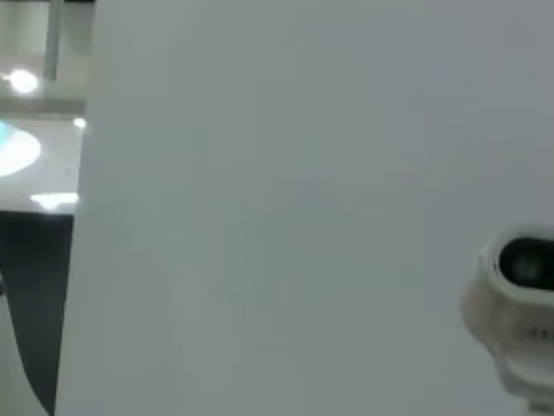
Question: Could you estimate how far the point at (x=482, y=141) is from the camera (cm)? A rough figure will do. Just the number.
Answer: 74

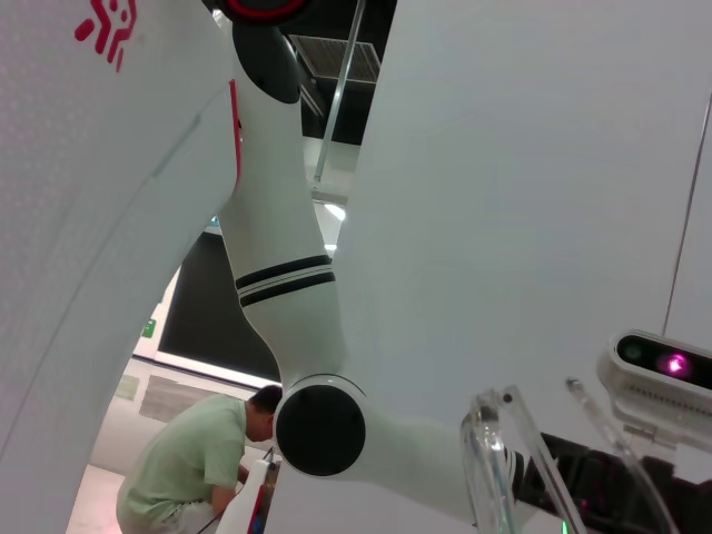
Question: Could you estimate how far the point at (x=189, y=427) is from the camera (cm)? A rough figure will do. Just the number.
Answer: 218

